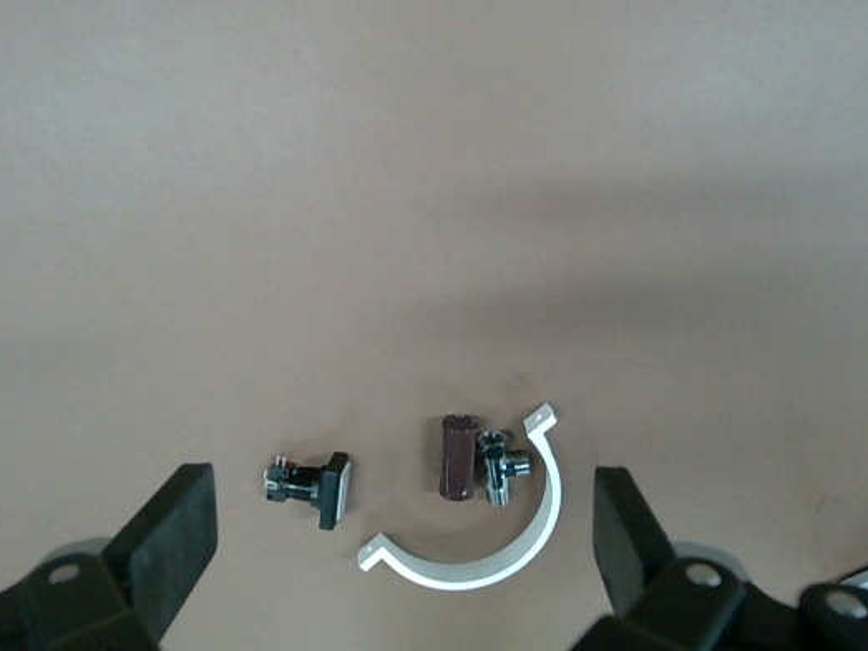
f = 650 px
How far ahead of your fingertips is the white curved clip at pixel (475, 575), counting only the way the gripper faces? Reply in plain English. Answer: The axial distance from the jaws to the white curved clip at pixel (475, 575) is 347 mm.
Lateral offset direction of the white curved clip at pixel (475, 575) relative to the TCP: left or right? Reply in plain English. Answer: To line up with the white curved clip at pixel (475, 575), the gripper must shift right.
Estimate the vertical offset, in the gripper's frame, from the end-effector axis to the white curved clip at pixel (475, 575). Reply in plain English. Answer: The up/down move of the end effector in its own frame that lines it up with the white curved clip at pixel (475, 575) is 231 mm down.
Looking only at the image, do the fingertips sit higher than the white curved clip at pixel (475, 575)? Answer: Yes.
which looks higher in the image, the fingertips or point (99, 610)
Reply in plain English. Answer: In the image, the fingertips appear higher than point (99, 610).
